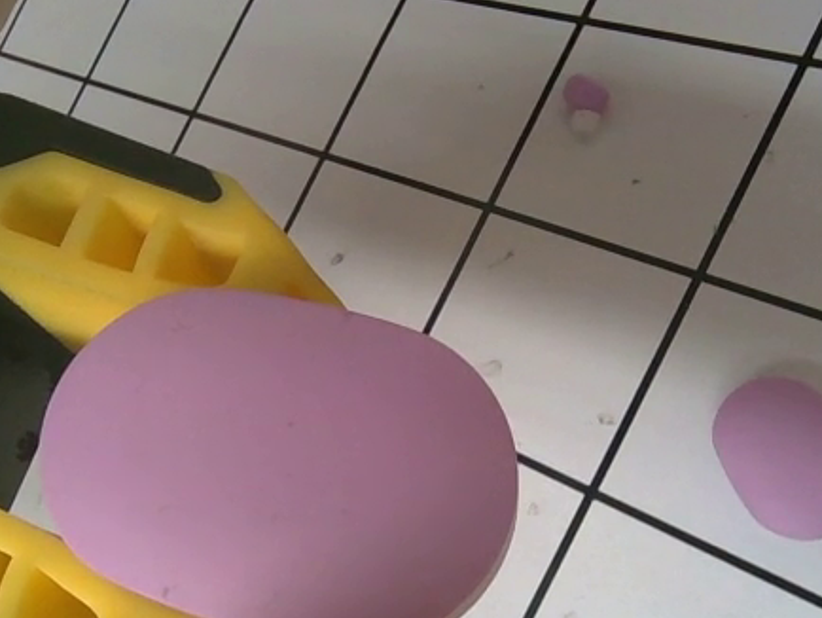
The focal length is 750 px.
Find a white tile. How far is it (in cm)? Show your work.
Pixel: (648, 186)
Endpoints: (597, 235), (689, 46)
Span in pixels = sqrt((689 - 597)^2 + (235 - 46)^2) = 210 px
True span: about 9.4 cm
Distance from the camera = focal length * true span / span in pixels = 750 * 9.4 / 210 = 33.6 cm
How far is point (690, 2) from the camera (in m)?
0.333
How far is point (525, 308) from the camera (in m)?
0.335
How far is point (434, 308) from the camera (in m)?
0.353
